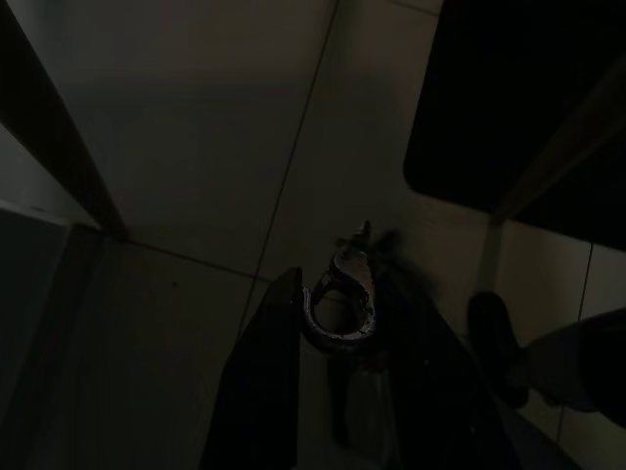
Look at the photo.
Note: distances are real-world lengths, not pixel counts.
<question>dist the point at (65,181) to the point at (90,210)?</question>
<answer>100 millimetres.</answer>
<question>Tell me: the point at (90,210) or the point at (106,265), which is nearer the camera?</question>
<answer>The point at (90,210).</answer>
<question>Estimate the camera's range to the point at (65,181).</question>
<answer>412 millimetres.</answer>
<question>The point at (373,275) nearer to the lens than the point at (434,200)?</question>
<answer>Yes.</answer>
